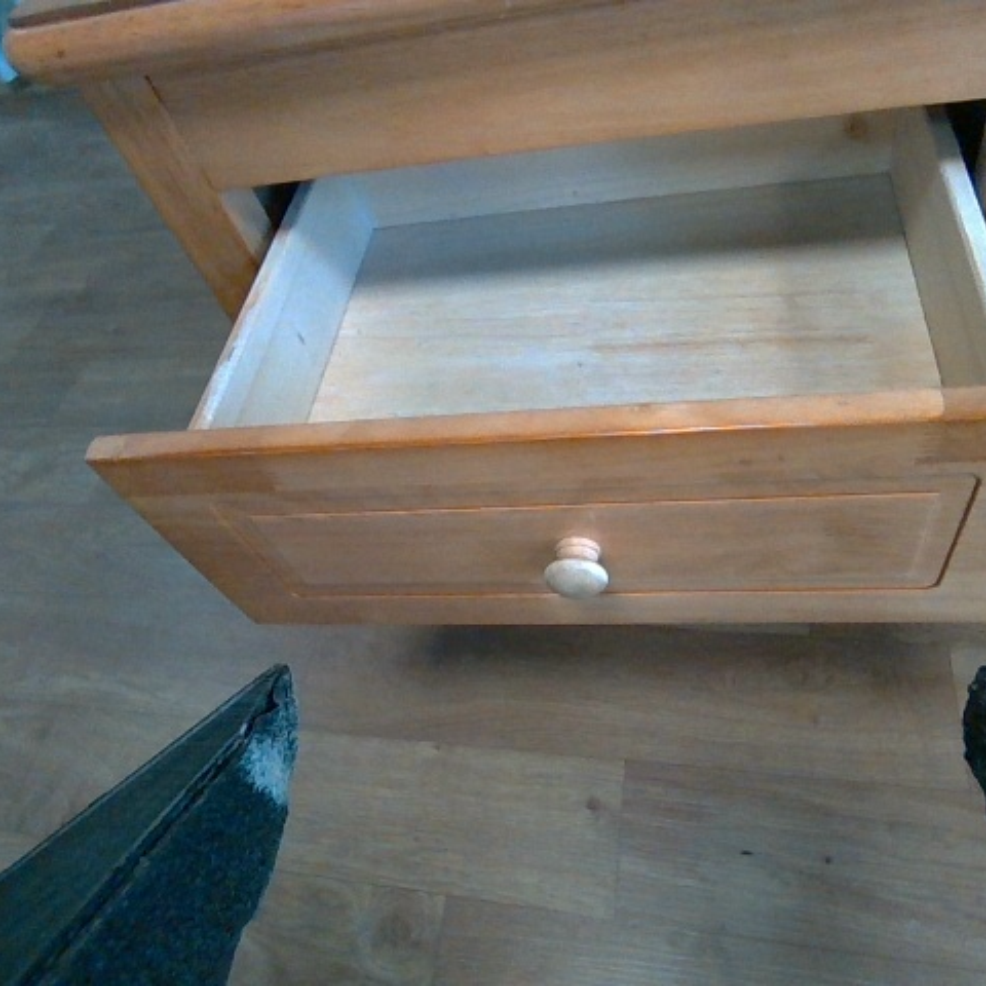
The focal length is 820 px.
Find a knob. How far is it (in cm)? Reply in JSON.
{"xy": [576, 576], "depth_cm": 31.6}
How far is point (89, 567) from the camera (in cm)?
83.9
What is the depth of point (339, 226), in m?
0.503
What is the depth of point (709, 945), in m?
0.532
